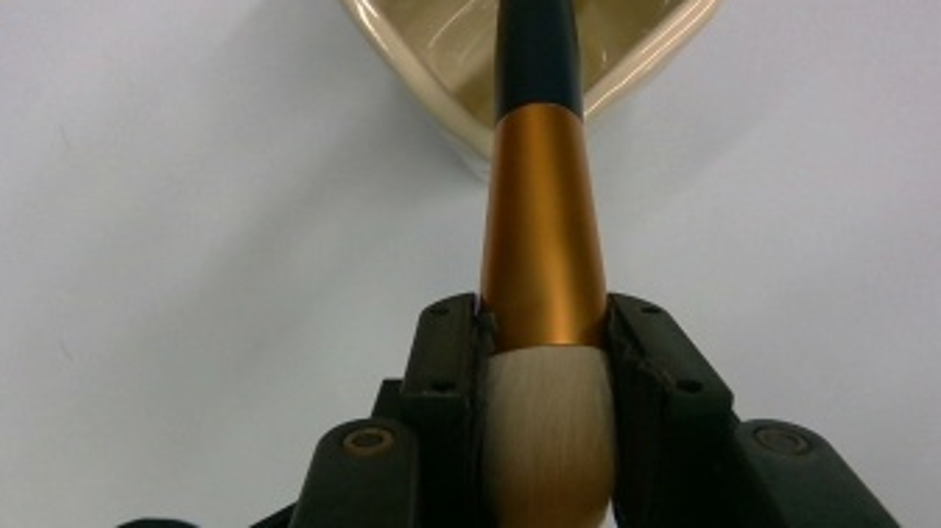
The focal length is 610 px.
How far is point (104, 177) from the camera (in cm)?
25.9
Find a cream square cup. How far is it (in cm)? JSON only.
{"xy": [428, 29], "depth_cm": 24.4}
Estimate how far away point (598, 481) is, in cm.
8.3
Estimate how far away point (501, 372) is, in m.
0.09
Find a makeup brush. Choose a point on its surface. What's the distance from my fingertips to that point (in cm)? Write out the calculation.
Where the fingertips would meet: at (538, 362), depth ≈ 11.2 cm
Makeup brush: at (545, 473), depth ≈ 8.2 cm
Forward = object depth - fingertip depth = 8.2 - 11.2 = -3.0 cm
Right of the fingertips ≈ -0.2 cm
Down from the fingertips ≈ 1.3 cm
Distance = sqrt(forward^2 + right^2 + down^2) = sqrt((-3.0)^2 + (-0.2)^2 + 1.3^2) = 3.3 cm
